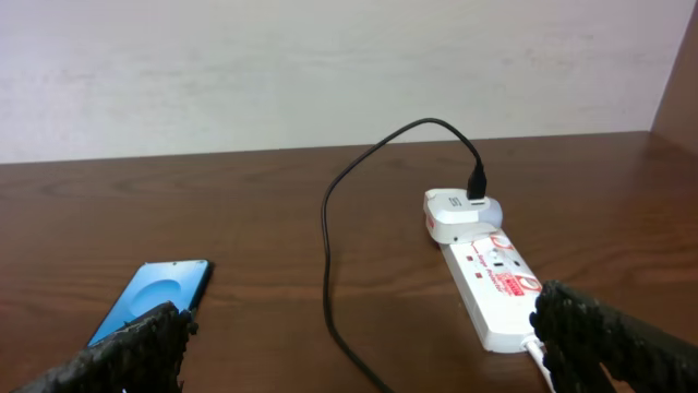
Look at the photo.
**How far is pixel (196, 103) from me, looking through this camera?
Options: 13 in | 23 in**
23 in

**Pixel (625, 31) is how far from the camera?
Options: 21 in | 44 in | 10 in**
21 in

**Tell me if pixel (56, 159) is farther away than pixel (554, 229).
Options: Yes | No**
Yes

**Find which of pixel (365, 231) and pixel (589, 187) lies farther from the camera.
Options: pixel (589, 187) | pixel (365, 231)**
pixel (589, 187)

**Judging from the image, how far is pixel (56, 159) from pixel (196, 103)?
Options: 11 in | 20 in**
11 in

**I want to know how far pixel (180, 183) is from the camera.
Options: 34 in | 20 in | 12 in**
20 in

**How much distance lies between pixel (365, 231) and pixel (625, 31), point to point?
Options: 30 in | 21 in**
21 in

